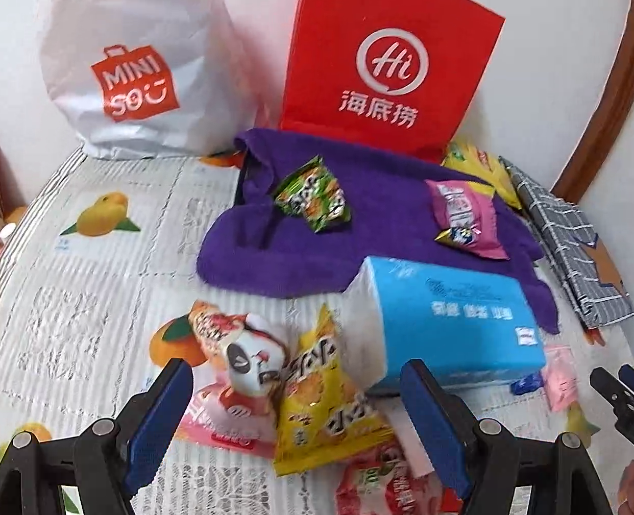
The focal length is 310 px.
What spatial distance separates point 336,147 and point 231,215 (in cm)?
19.2

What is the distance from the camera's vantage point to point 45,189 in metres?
0.265

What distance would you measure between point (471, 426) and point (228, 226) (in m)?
0.209

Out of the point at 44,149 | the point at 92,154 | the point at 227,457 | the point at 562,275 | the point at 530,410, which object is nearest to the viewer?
the point at 227,457

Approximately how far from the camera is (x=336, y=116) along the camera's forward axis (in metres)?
0.359

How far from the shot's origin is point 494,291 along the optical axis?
0.722ft

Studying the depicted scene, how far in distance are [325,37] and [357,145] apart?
14.4 centimetres

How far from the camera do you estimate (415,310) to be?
18.9cm

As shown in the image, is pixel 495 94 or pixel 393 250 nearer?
pixel 393 250

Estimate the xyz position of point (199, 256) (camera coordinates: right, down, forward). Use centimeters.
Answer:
(-9.2, -0.1, 23.5)

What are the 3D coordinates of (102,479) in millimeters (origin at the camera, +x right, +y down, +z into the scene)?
(-47, 48, 44)

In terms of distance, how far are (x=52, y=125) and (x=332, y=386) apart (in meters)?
0.609

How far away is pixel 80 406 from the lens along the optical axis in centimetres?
14.6

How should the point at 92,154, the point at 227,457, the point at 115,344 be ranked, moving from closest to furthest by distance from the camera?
the point at 227,457 < the point at 115,344 < the point at 92,154

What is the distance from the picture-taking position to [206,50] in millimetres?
246

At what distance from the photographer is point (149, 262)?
9.33 inches

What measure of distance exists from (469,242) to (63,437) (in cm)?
40.5

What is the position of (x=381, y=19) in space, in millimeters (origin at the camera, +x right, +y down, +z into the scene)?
(74, -260, 264)

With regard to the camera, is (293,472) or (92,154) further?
(92,154)

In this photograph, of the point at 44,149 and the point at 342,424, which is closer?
the point at 342,424

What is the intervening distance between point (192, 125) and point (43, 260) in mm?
212

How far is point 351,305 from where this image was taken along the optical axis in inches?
9.13

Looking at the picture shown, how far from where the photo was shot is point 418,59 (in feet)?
0.981
